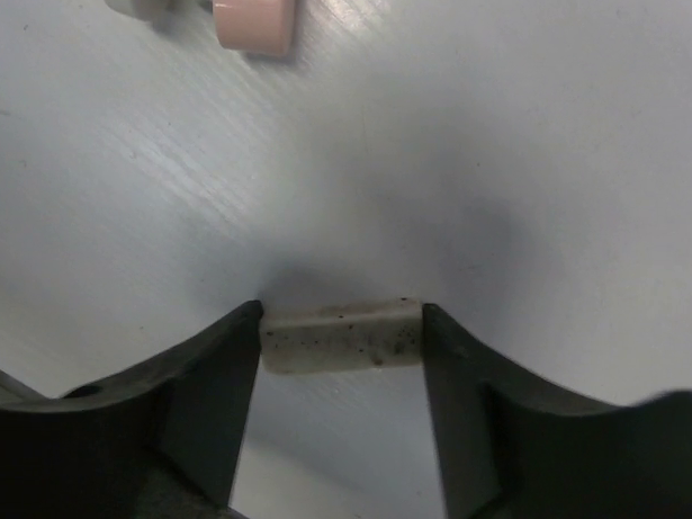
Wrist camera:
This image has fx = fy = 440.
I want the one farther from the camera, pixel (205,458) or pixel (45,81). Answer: Pixel (45,81)
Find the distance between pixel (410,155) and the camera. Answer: 12.9 centimeters
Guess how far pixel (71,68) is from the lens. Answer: 12.2 centimeters
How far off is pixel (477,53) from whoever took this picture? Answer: 11.8 centimeters
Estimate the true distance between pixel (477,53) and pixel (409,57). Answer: 1.9 centimeters
